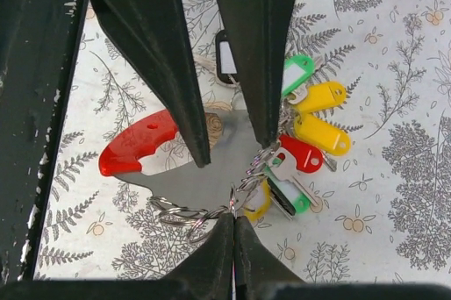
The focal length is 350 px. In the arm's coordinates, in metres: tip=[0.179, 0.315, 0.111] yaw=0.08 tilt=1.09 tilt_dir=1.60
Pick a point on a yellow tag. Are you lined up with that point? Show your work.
Yellow tag: pixel (314, 131)
Where the gripper would land if lowered straight down: (221, 236)
Gap right in the picture ≈ 0.071 m
Gap up in the picture ≈ 0.082 m
Picture right, in the arm's axes = (cos(yaw), sin(yaw)) = (cos(0.08), sin(0.08)) = (0.997, 0.080)
Picture up, in the arm's axes = (-sin(yaw), cos(yaw)) = (-0.080, 0.997)
Move = gap right × picture right + gap up × picture up = 0.071 × (0.997, 0.080) + 0.082 × (-0.080, 0.997) = (0.064, 0.087) m
Goal = tip + move = (0.179, 0.315) + (0.064, 0.087) = (0.243, 0.402) m
Length of the move = √(0.064² + 0.087²) = 0.108 m
Lined up (within 0.02 m)? 0.108 ≥ 0.02, so no
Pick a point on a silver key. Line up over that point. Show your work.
Silver key: pixel (284, 172)
Where the gripper would land if lowered straight down: (221, 236)
Gap right in the picture ≈ 0.043 m
Gap up in the picture ≈ 0.044 m
Picture right, in the arm's axes = (cos(yaw), sin(yaw)) = (cos(0.08), sin(0.08)) = (0.997, 0.080)
Picture up, in the arm's axes = (-sin(yaw), cos(yaw)) = (-0.080, 0.997)
Move = gap right × picture right + gap up × picture up = 0.043 × (0.997, 0.080) + 0.044 × (-0.080, 0.997) = (0.039, 0.047) m
Goal = tip + move = (0.179, 0.315) + (0.039, 0.047) = (0.218, 0.362) m
Length of the move = √(0.039² + 0.047²) = 0.061 m
Lined up before moving (within 0.02 m)? 0.061 ≥ 0.02, so no
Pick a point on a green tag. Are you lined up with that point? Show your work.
Green tag: pixel (298, 67)
Where the gripper would land if lowered straight down: (221, 236)
Gap right in the picture ≈ 0.061 m
Gap up in the picture ≈ 0.137 m
Picture right, in the arm's axes = (cos(yaw), sin(yaw)) = (cos(0.08), sin(0.08)) = (0.997, 0.080)
Picture up, in the arm's axes = (-sin(yaw), cos(yaw)) = (-0.080, 0.997)
Move = gap right × picture right + gap up × picture up = 0.061 × (0.997, 0.080) + 0.137 × (-0.080, 0.997) = (0.050, 0.141) m
Goal = tip + move = (0.179, 0.315) + (0.050, 0.141) = (0.229, 0.456) m
Length of the move = √(0.050² + 0.141²) = 0.150 m
Lined up (within 0.02 m)? 0.150 ≥ 0.02, so no
